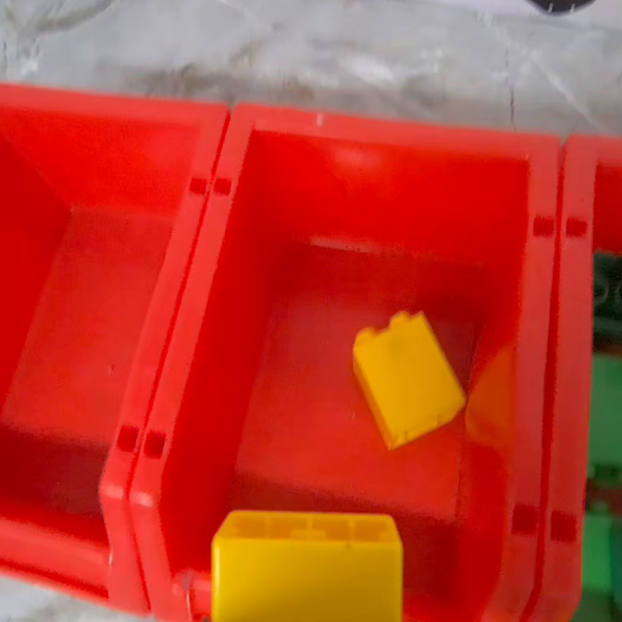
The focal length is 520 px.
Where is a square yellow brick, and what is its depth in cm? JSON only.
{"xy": [408, 382], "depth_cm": 20.7}
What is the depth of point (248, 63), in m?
0.304
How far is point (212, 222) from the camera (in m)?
0.183
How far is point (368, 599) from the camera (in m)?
0.085
